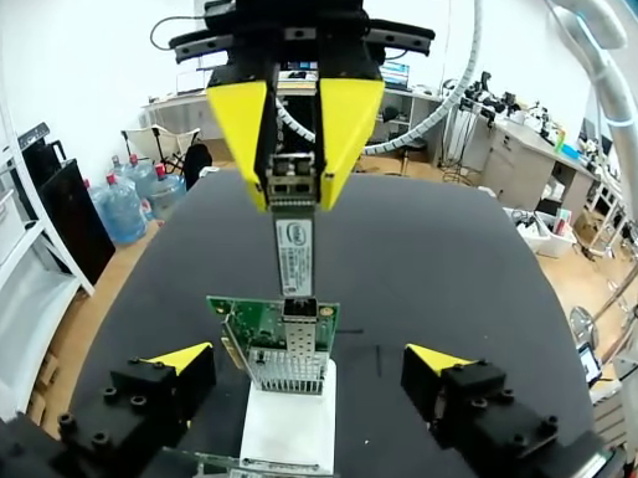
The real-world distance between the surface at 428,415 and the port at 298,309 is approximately 0.072 metres.
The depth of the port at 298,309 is 0.114 metres.
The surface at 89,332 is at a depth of 0.911 metres.
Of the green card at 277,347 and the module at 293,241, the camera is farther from the green card.
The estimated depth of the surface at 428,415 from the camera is 0.070 metres.
